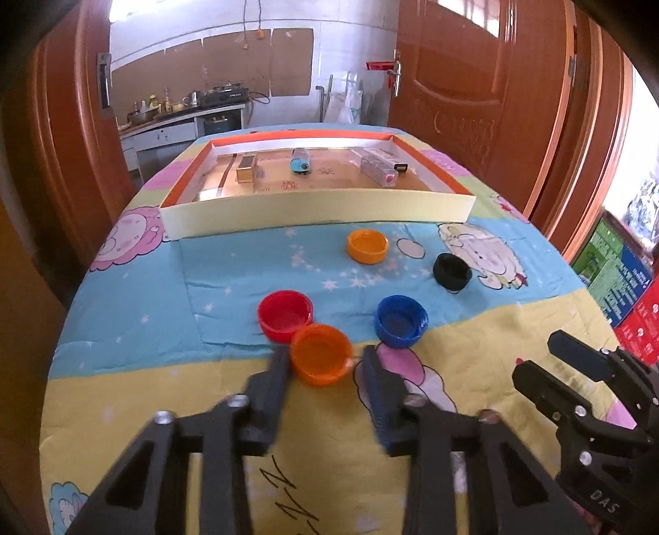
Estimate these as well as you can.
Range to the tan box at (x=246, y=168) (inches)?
9.8 inches
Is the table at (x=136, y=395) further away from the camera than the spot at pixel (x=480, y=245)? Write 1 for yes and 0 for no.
0
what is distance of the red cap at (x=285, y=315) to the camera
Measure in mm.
140 millimetres
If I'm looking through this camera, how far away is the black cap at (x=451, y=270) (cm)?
16.9 centimetres
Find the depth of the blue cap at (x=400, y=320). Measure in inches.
5.7 inches
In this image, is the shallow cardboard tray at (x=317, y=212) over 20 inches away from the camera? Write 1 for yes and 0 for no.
0
